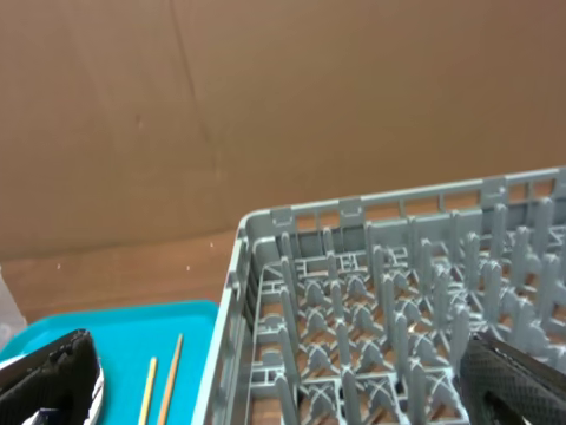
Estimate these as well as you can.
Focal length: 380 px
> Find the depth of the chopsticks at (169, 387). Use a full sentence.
The chopsticks at (169, 387) sits 16.1 inches from the camera.
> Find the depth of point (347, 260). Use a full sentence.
Point (347, 260) sits 21.3 inches from the camera.
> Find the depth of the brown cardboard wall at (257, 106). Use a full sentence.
The brown cardboard wall at (257, 106) sits 23.4 inches from the camera.
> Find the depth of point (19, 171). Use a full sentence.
Point (19, 171) sits 26.2 inches from the camera.
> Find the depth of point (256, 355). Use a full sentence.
Point (256, 355) sits 16.6 inches from the camera.
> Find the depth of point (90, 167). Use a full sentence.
Point (90, 167) sits 25.8 inches from the camera.
